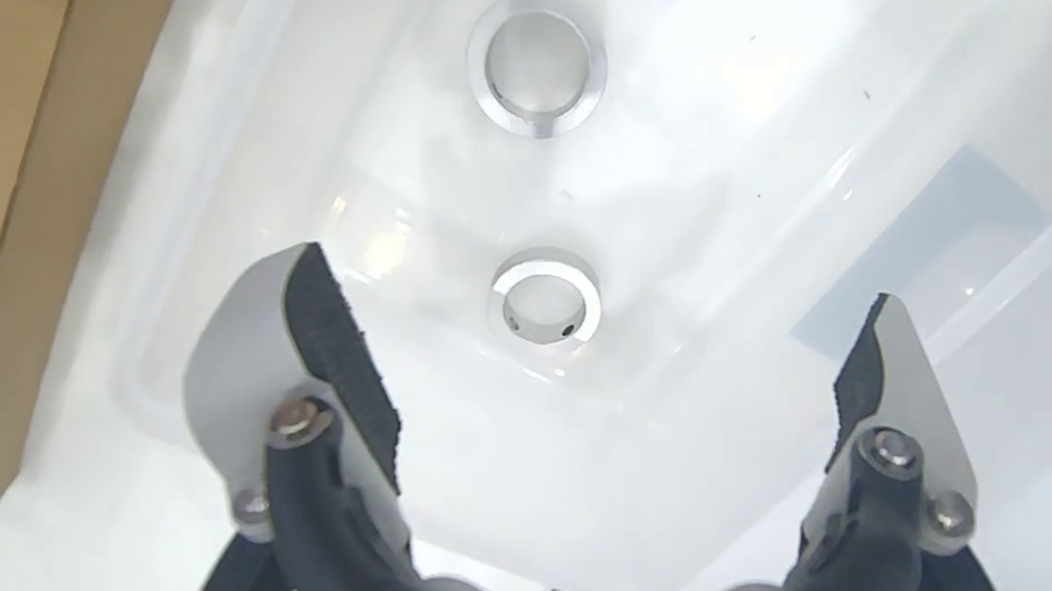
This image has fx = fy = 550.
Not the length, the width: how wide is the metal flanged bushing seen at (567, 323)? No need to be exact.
5 centimetres
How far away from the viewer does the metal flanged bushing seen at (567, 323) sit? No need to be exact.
24 centimetres
